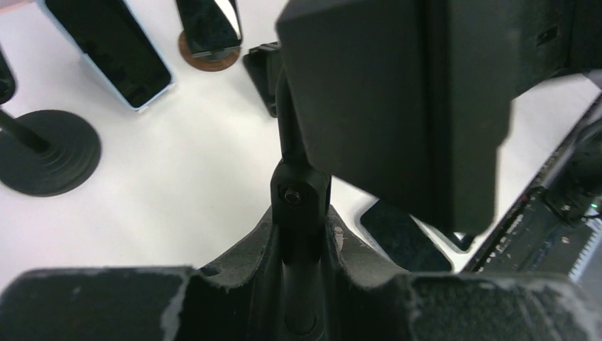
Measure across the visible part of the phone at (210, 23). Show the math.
Real size: about 7.3 cm
Edges: (184, 29), (239, 17)
Size in the image = sqrt((239 - 184)^2 + (29 - 17)^2) = 56 px
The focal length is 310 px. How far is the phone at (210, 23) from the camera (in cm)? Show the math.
Distance from the camera = focal length * real size / size in the image = 310 * 7.3 / 56 = 40.4 cm
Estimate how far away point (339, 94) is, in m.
0.072
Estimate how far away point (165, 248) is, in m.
0.374
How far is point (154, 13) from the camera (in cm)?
47.6
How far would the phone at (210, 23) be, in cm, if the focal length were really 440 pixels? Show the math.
Distance from the camera = focal length * real size / size in the image = 440 * 7.3 / 56 = 57.4 cm
